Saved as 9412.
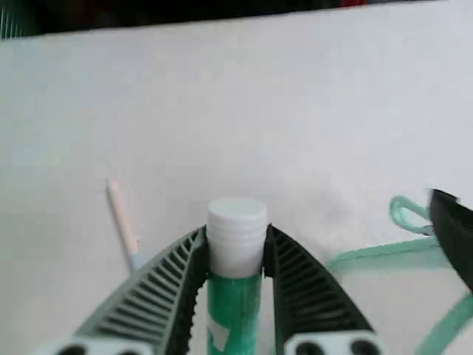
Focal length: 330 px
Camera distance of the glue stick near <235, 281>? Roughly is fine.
roughly 121 millimetres
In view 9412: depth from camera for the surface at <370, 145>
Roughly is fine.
roughly 383 millimetres
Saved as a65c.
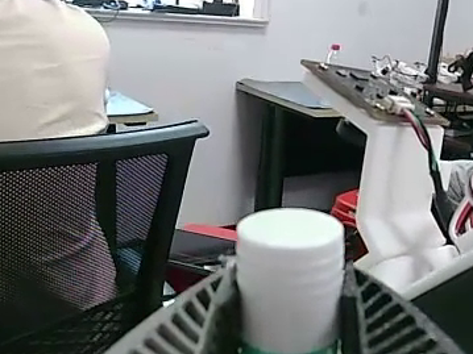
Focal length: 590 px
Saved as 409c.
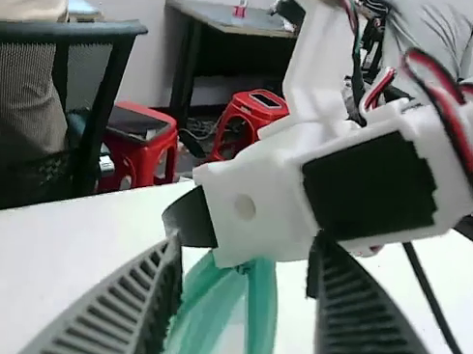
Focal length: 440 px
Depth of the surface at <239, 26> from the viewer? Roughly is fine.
roughly 2031 millimetres
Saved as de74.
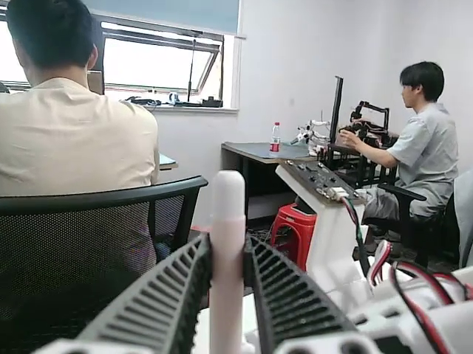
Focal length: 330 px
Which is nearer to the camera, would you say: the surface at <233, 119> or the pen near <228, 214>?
the pen near <228, 214>
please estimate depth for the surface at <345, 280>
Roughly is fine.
roughly 176 millimetres
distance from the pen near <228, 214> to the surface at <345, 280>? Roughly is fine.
roughly 90 millimetres
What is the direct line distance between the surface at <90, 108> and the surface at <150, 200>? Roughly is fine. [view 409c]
roughly 249 millimetres
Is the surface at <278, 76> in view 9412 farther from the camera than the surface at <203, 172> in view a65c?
no
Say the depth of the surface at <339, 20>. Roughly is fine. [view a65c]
roughly 2576 millimetres
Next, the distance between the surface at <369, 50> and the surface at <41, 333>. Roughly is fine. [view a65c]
roughly 2236 millimetres
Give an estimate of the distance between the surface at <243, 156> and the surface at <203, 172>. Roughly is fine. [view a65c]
roughly 188 millimetres
